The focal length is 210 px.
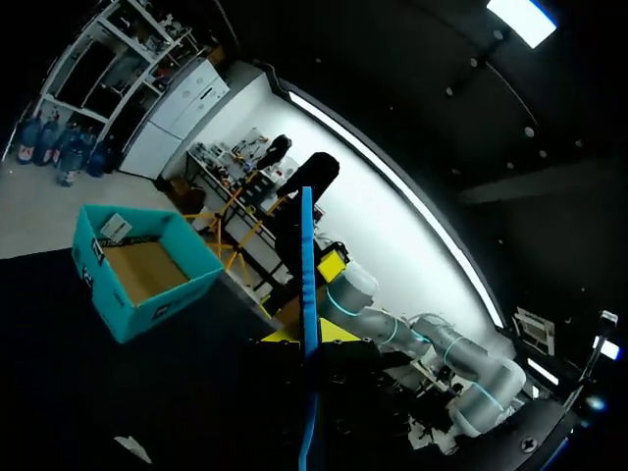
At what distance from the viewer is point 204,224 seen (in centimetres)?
276.6

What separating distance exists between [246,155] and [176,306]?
3188mm

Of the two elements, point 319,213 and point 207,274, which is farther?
point 319,213

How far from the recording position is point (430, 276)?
3.105 m

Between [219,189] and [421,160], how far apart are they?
3.299 m

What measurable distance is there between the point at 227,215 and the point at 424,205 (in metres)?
3.118

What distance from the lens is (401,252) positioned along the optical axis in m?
3.099

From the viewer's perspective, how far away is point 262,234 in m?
3.192

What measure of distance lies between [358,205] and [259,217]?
1.486 meters

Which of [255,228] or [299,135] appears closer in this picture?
[255,228]

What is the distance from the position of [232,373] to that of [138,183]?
117.66 inches

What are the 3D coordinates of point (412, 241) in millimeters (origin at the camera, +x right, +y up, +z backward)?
(1638, -19, -3097)

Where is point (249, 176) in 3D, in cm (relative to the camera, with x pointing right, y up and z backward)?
(-83.5, 86.8, -260.9)

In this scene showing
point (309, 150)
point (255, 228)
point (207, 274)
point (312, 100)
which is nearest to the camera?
point (207, 274)

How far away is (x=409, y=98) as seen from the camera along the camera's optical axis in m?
2.070

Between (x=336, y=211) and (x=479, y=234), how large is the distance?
253.1 cm

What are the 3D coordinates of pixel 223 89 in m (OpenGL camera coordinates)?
(-1.325, 2.259, -2.282)

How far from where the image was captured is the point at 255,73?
8.022 feet

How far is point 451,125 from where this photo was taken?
187.1cm

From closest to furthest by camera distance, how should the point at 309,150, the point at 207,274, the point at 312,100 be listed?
the point at 207,274 < the point at 312,100 < the point at 309,150

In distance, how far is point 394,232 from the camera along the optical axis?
3.097m

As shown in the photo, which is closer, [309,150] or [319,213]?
[319,213]

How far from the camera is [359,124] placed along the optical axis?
273.3 cm
